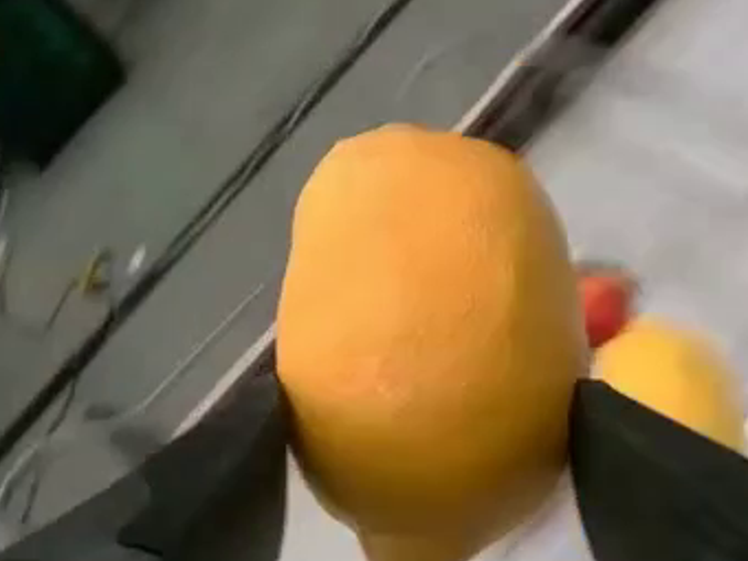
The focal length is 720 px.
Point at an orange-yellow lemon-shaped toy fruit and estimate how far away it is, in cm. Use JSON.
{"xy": [427, 350], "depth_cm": 9.4}
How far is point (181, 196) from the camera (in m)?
2.010
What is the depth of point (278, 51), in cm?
212.9
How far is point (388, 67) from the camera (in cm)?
185.5
